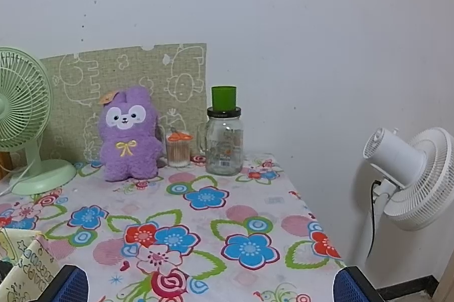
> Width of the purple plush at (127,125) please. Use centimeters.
12.3 centimeters
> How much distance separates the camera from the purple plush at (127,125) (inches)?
25.3 inches
